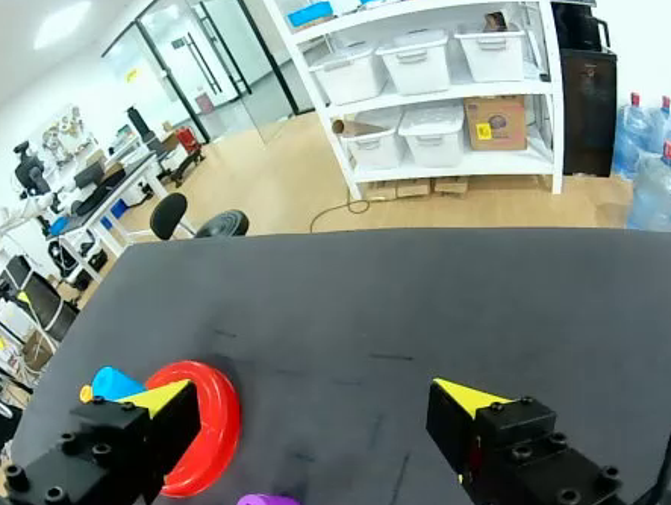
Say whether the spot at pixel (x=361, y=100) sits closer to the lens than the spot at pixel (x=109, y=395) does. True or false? False.
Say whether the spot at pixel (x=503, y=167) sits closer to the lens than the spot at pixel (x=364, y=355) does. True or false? False.
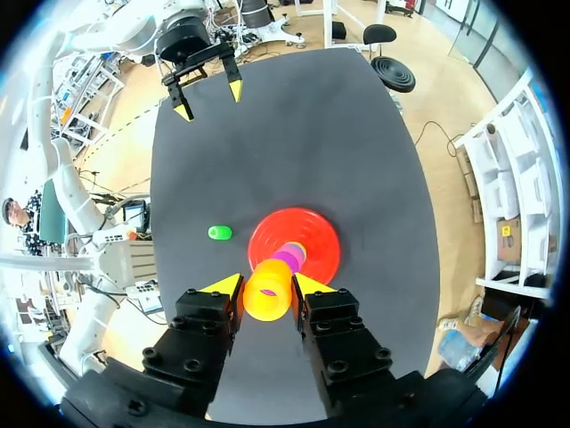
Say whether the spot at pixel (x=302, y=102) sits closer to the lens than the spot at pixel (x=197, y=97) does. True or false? True.
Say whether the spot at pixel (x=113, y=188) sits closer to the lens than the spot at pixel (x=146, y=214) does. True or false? False.
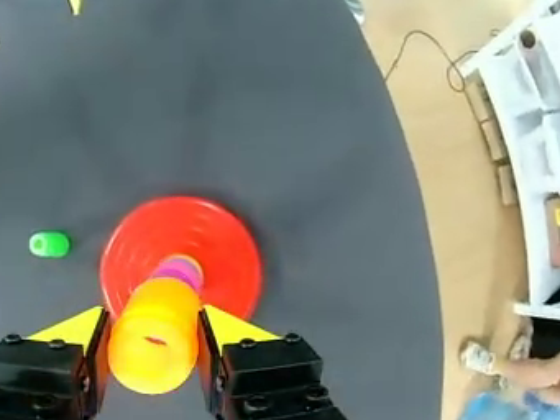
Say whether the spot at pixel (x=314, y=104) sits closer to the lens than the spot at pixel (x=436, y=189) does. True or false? True.
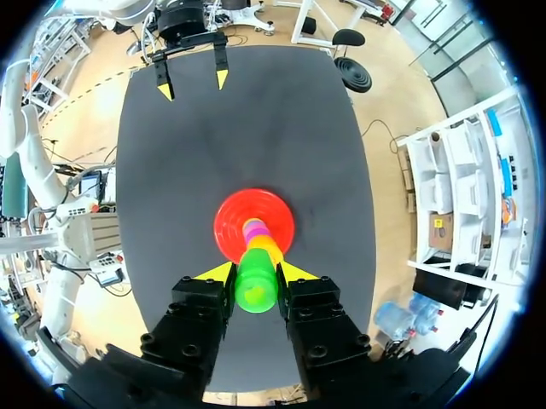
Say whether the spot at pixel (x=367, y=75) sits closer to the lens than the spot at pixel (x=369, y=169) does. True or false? True.
